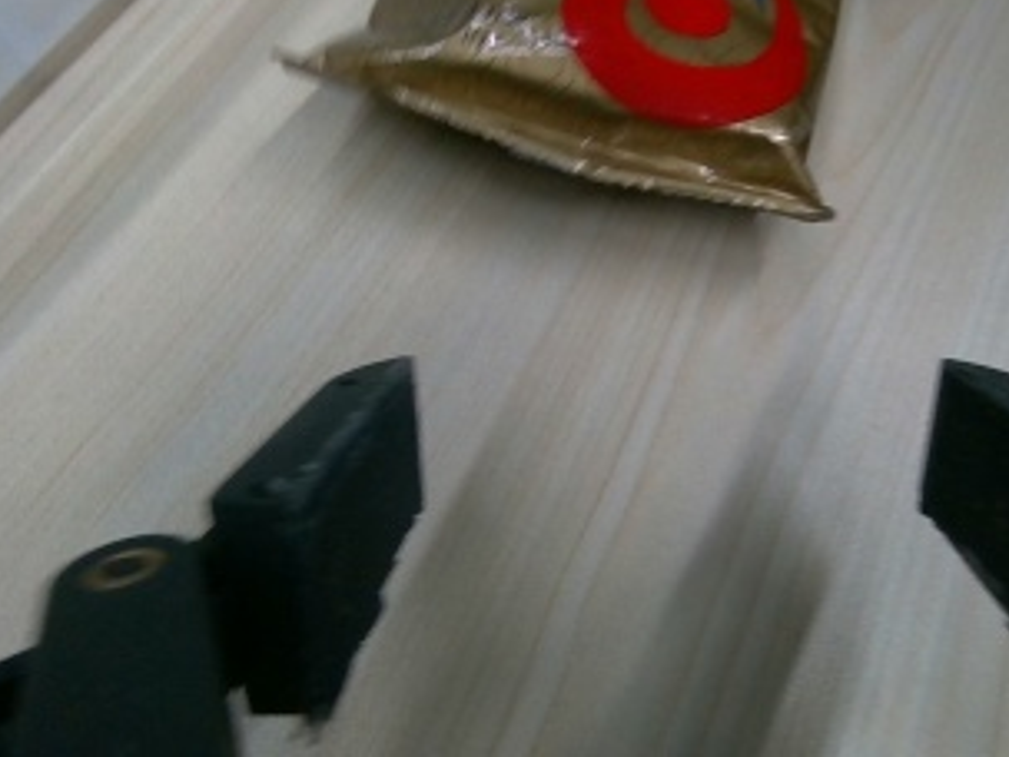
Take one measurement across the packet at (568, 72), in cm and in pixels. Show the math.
Real size ≈ 9.1 cm
Endpoints: (310, 55), (817, 89)
Apparent size = √((817 - 310)² + (89 - 55)²) = 508 px
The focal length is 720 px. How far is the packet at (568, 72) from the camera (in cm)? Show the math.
Distance = focal length × real size / apparent size = 720 × 9.1 / 508 = 12.9 cm
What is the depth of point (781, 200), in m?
0.12
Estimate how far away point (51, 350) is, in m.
0.12
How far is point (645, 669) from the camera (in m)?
0.11
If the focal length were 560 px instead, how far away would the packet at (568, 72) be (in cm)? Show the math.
Distance = focal length × real size / apparent size = 560 × 9.1 / 508 = 10.0 cm
